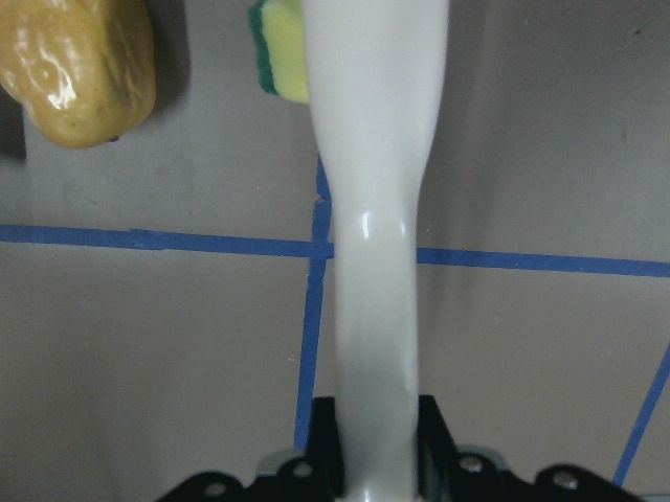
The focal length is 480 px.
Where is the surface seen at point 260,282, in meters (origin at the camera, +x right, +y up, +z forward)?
(-0.047, -0.020, 0.281)

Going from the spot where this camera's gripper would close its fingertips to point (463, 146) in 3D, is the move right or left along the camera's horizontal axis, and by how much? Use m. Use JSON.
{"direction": "right", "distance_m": 0.055}

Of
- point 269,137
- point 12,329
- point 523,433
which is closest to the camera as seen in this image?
point 269,137

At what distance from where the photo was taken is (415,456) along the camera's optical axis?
0.13 meters

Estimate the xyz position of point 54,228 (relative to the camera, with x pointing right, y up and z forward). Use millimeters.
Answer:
(-153, 10, 258)

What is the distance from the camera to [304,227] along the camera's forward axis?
0.889 feet

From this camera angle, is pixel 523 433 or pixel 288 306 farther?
pixel 523 433

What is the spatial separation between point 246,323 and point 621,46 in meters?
0.26

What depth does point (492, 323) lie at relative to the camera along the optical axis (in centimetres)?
30.7

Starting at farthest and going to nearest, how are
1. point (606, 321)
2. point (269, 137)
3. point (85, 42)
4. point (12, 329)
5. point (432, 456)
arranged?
point (606, 321)
point (12, 329)
point (269, 137)
point (85, 42)
point (432, 456)

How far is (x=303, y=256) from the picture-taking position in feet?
0.91

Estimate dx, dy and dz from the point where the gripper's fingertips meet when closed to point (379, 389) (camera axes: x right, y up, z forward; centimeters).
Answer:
(-0.1, 2.3, -3.2)

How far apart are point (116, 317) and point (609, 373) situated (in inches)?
12.69

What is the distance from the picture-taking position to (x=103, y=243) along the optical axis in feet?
0.86

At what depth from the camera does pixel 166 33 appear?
0.23 meters

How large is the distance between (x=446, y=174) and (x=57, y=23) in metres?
0.20

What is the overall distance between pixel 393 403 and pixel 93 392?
24.2 centimetres

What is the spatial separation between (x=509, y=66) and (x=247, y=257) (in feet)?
0.57

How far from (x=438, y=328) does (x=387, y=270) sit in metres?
0.19

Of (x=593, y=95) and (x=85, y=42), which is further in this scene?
(x=593, y=95)

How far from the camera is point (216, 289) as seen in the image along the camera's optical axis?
11.00 inches

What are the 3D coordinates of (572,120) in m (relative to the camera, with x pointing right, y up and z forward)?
(0.126, 0.069, 0.263)

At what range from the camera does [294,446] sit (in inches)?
12.90

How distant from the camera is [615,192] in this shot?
0.925ft

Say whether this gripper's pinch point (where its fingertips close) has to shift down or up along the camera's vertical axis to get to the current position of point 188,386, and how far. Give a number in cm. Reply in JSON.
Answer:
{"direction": "down", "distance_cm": 2.7}

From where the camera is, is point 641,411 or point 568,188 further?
point 641,411

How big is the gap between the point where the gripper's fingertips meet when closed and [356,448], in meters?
0.03
